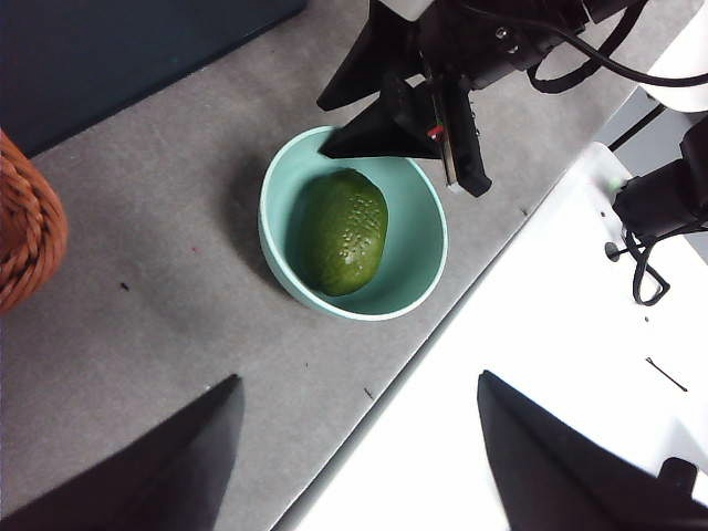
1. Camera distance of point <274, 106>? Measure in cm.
35.3 centimetres
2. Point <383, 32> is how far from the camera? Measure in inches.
11.3 inches
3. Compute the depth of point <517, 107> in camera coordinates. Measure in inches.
18.6 inches
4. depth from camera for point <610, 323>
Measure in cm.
44.5 centimetres
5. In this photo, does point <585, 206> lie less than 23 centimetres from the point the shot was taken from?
no
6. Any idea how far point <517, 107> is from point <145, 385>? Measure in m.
0.393 metres
